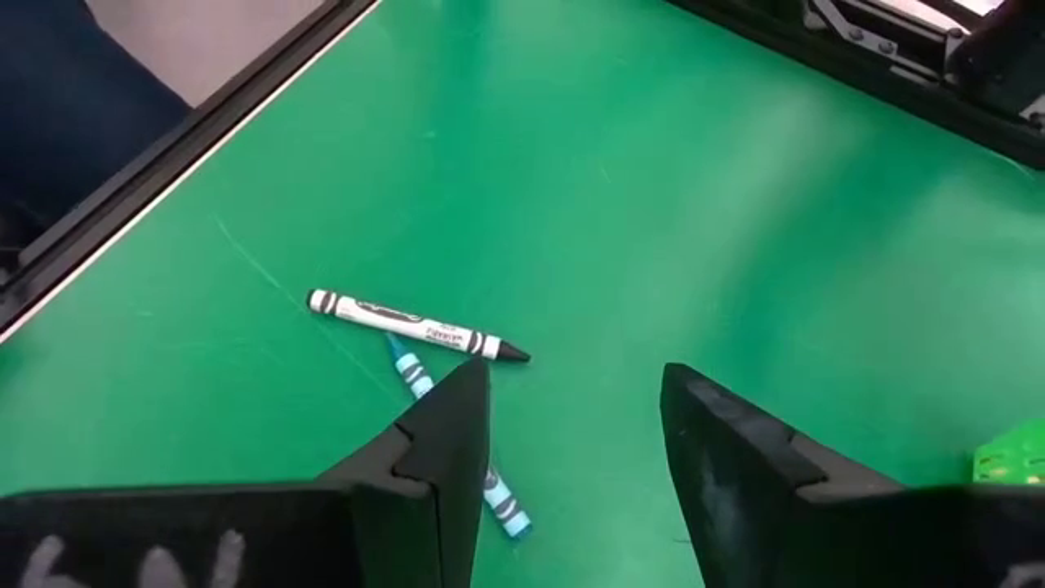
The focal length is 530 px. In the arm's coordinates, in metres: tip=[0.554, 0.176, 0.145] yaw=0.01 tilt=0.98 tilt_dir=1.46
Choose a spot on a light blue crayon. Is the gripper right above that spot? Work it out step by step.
Light blue crayon: at (503, 503)
Going straight down, the gripper lands at: (508, 505)
Offset right in the image ≈ -0.001 m
Offset up in the image ≈ 0.000 m
Image right, in the arm's axes = (cos(yaw), sin(yaw)) = (cos(0.01), sin(0.01)) = (1.000, 0.010)
Image up, in the arm's axes = (-sin(yaw), cos(yaw)) = (-0.010, 1.000)
Move = offset right · image right + offset up · image up = -0.001 · (1.000, 0.010) + 0.000 · (-0.010, 1.000) = (-0.001, 0.000) m
Goal = tip + move = (0.554, 0.176) + (-0.001, 0.000) = (0.553, 0.176) m
Distance to move = √((-0.001)² + 0.000²) = 0.001 m
Lined up (within 0.02 m)? 0.001 < 0.02, so yes
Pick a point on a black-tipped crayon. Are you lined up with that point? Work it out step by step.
Black-tipped crayon: at (415, 327)
Going straight down, the gripper lands at: (508, 505)
Offset right in the image ≈ -0.040 m
Offset up in the image ≈ 0.064 m
Image right, in the arm's axes = (cos(yaw), sin(yaw)) = (cos(0.01), sin(0.01)) = (1.000, 0.010)
Image up, in the arm's axes = (-sin(yaw), cos(yaw)) = (-0.010, 1.000)
Move = offset right · image right + offset up · image up = -0.040 · (1.000, 0.010) + 0.064 · (-0.010, 1.000) = (-0.041, 0.064) m
Goal = tip + move = (0.554, 0.176) + (-0.041, 0.064) = (0.513, 0.240) m
Distance to move = √((-0.041)² + 0.064²) = 0.076 m
Lined up (within 0.02 m)? 0.076 ≥ 0.02, so no
